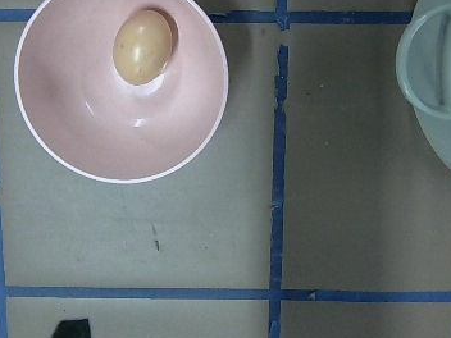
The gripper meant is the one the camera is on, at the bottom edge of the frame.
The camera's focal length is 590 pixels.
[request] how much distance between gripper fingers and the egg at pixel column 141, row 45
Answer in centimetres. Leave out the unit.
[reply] 30.9
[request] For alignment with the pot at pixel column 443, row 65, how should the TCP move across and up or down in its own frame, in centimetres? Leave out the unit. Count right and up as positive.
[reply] [12.1, 6.9]
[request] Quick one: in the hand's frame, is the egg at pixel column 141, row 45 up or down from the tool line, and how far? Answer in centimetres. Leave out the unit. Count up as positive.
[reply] 8.3
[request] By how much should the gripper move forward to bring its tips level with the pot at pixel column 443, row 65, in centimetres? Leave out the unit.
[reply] 20.5
